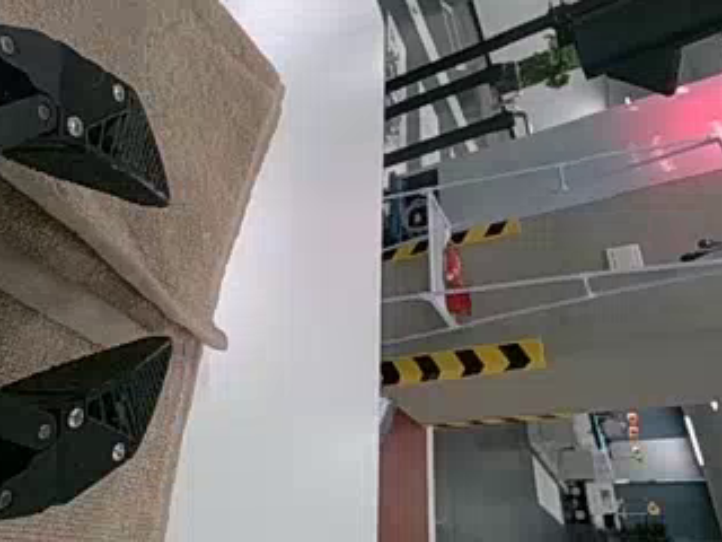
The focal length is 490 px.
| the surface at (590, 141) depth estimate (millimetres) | 2371 |
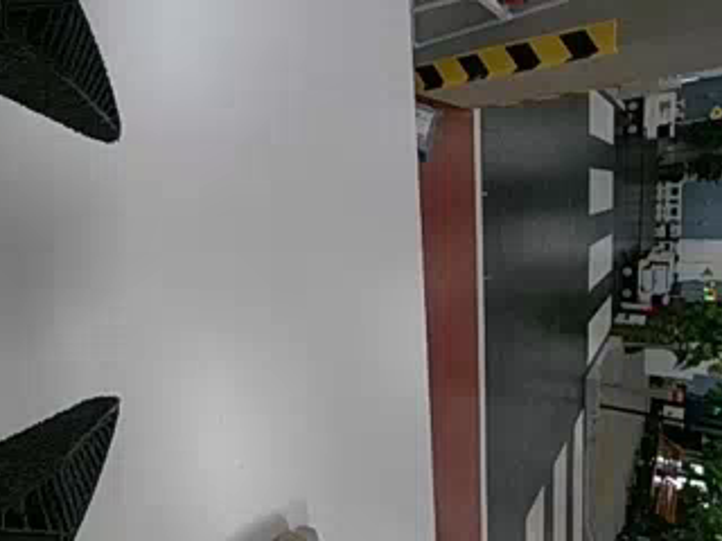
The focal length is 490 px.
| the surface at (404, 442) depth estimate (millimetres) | 512 |
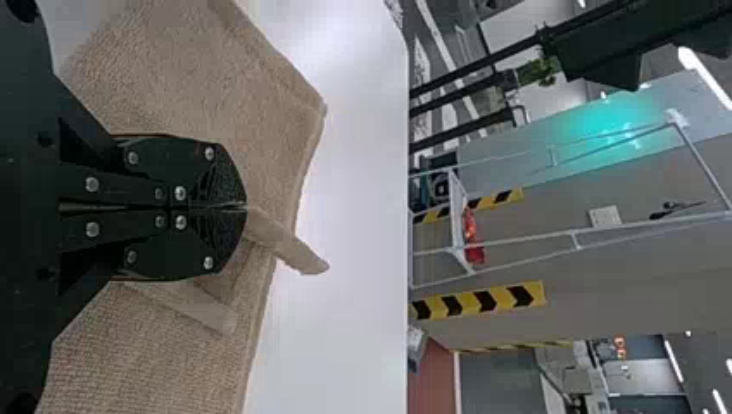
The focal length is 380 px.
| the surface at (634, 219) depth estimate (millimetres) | 1849 |
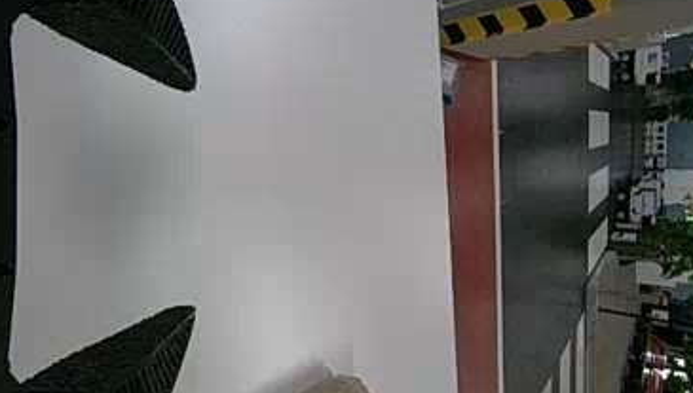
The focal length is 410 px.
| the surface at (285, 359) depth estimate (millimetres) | 334 |
